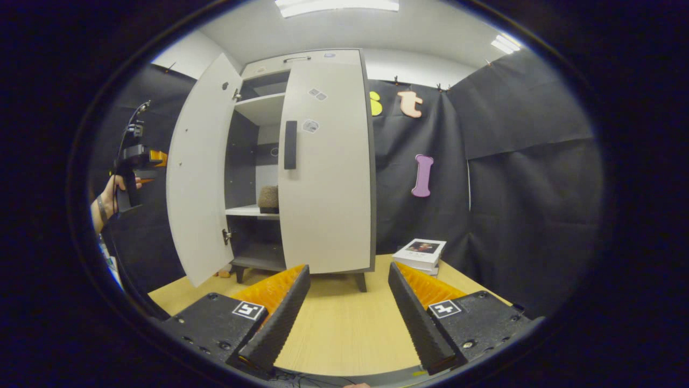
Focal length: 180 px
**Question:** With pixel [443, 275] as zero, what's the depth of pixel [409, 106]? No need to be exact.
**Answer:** Seen from the camera, pixel [409, 106] lies further off than pixel [443, 275] by about 40 centimetres.

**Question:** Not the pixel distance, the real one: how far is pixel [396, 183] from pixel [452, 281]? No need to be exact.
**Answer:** The distance of pixel [396, 183] from pixel [452, 281] is about 68 centimetres.

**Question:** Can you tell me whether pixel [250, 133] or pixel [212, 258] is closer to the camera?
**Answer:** Checking pixel [250, 133] against pixel [212, 258], the one with less depth is pixel [212, 258].

